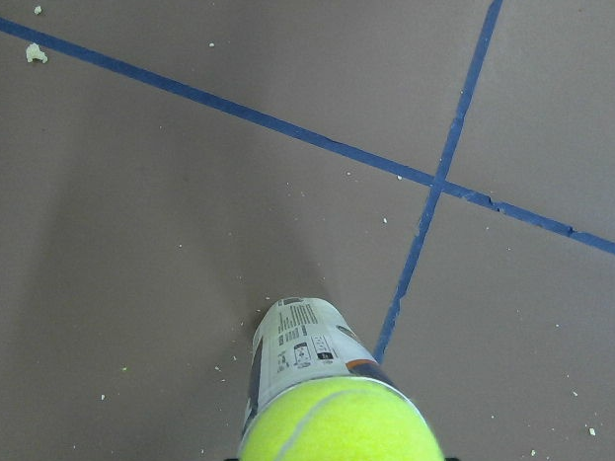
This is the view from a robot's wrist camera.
Point to the tube. (Use "can't see it" if it's out of view.)

(296, 345)

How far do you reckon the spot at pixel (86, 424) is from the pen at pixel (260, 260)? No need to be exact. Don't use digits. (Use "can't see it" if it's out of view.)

can't see it

Does this frame include the ball? Answer yes or no.

yes

